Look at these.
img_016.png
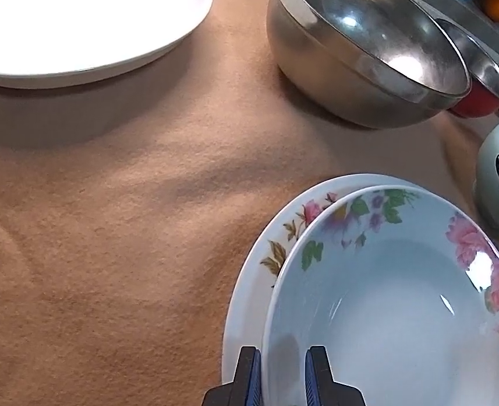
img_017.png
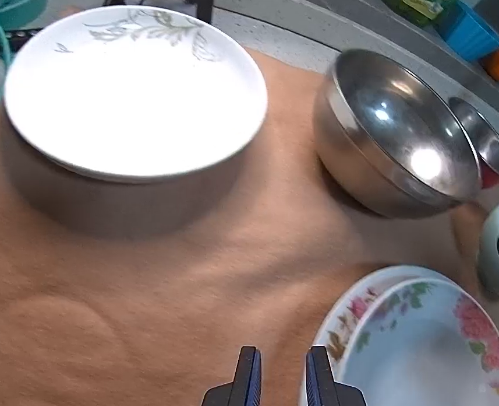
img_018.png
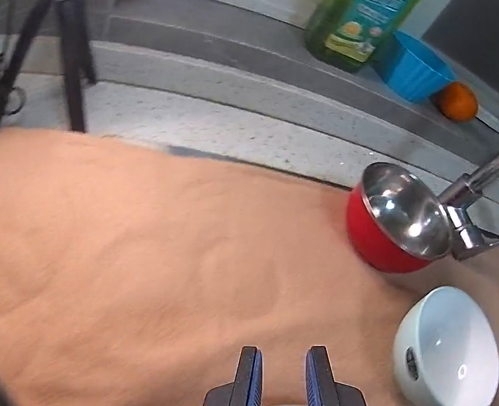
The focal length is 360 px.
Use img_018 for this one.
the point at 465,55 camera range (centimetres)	53.2
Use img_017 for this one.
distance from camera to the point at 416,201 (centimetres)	21.2
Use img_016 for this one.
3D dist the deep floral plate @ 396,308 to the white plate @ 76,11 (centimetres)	28.2
